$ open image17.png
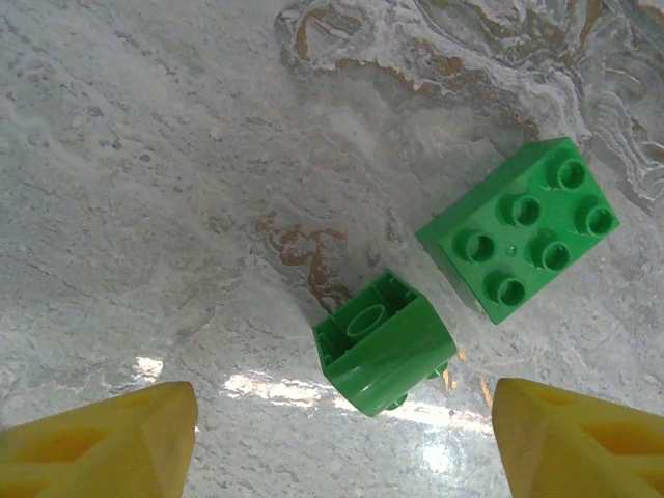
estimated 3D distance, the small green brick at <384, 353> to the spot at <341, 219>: 4.4 cm.
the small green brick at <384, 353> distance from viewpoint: 10.1 cm.
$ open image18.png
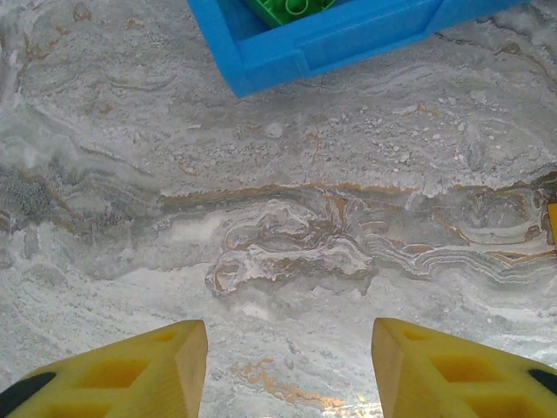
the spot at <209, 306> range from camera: 22.0 cm.
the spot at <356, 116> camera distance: 21.3 cm.
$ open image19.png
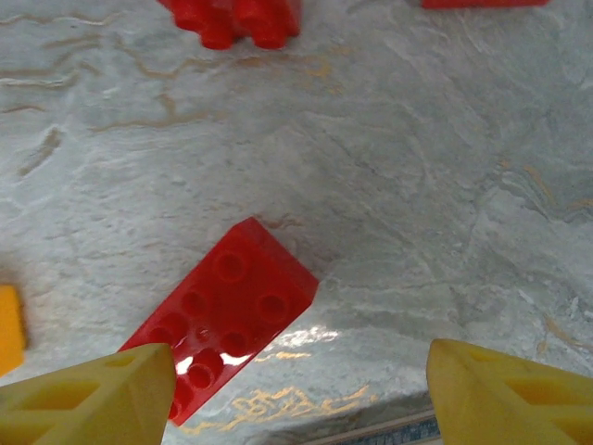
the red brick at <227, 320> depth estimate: 10.5 cm.
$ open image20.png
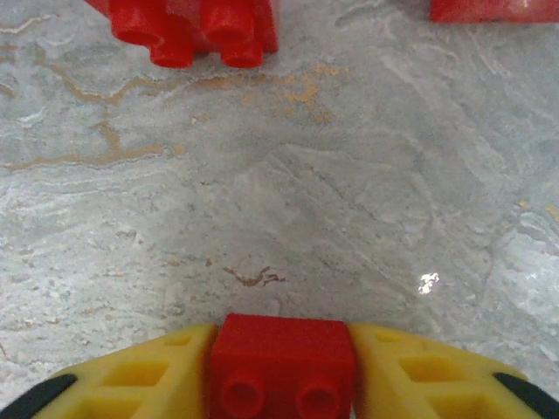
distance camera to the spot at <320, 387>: 7.2 cm.
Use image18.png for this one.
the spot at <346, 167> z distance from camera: 21.3 cm.
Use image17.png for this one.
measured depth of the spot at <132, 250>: 11.9 cm.
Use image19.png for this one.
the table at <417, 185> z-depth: 11.0 cm.
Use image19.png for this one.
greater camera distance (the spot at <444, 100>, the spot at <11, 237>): The spot at <11, 237>.
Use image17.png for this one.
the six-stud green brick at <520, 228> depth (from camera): 11.4 cm.
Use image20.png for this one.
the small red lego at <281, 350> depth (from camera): 7.6 cm.
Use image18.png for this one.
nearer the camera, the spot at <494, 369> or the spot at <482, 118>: The spot at <494, 369>.
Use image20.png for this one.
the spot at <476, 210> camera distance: 8.5 cm.
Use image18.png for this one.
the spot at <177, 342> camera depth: 7.6 cm.
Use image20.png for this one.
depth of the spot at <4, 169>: 9.0 cm.
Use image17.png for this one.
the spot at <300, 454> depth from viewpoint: 13.6 cm.
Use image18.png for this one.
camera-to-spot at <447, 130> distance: 20.6 cm.
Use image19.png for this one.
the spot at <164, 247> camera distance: 12.7 cm.
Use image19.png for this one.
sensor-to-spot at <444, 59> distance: 10.3 cm.
